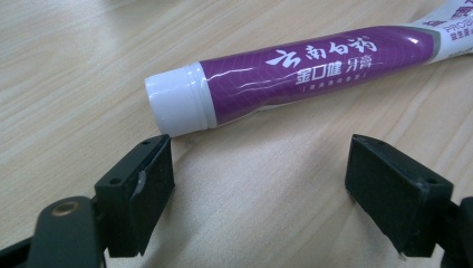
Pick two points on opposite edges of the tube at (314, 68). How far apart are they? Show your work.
True size ≈ 2.5 cm
Edges: (308, 40), (321, 93)
Size in the image = √((321 - 308)² + (93 - 40)²) = 55 px
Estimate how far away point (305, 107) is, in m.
0.127
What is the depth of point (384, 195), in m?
0.071
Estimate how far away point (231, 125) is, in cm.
12.1
